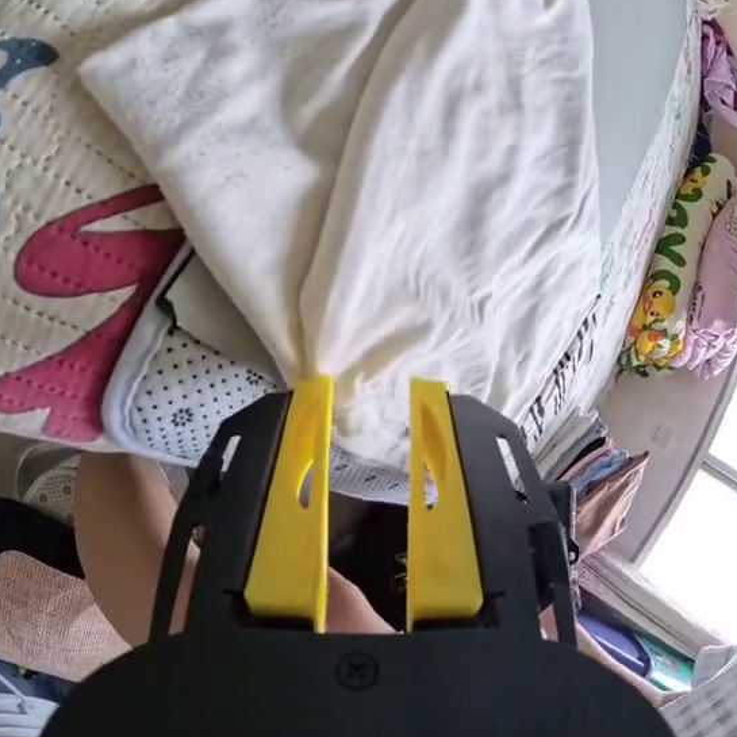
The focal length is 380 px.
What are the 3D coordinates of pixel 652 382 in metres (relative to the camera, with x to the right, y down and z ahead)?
(1.279, 0.057, 1.422)

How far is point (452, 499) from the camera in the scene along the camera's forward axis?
8.0cm

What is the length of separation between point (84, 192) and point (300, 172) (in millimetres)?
73

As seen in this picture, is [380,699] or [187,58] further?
[187,58]

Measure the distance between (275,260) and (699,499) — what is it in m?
2.067

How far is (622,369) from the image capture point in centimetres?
145.3

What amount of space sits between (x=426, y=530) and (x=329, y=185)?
122mm

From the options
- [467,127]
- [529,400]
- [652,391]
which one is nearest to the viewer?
[467,127]

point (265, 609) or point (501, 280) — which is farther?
point (501, 280)

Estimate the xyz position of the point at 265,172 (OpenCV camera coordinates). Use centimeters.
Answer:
(-3.4, -6.5, 11.4)

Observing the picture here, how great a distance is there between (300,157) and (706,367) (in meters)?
1.705

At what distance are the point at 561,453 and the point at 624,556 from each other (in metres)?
0.875

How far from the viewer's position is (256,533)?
2.84 inches

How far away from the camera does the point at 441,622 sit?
0.059 m

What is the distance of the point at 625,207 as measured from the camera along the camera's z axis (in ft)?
1.647

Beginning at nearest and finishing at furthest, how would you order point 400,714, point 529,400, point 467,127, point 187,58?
point 400,714, point 187,58, point 467,127, point 529,400

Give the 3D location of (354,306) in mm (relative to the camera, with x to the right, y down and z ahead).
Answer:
(-6, -25, 153)

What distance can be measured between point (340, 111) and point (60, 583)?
52.8cm

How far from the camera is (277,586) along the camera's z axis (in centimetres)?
6.3

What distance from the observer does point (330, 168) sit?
13.1 centimetres

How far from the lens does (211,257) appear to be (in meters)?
0.111

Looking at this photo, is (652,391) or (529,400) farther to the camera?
(652,391)

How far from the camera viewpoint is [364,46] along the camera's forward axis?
11.7cm
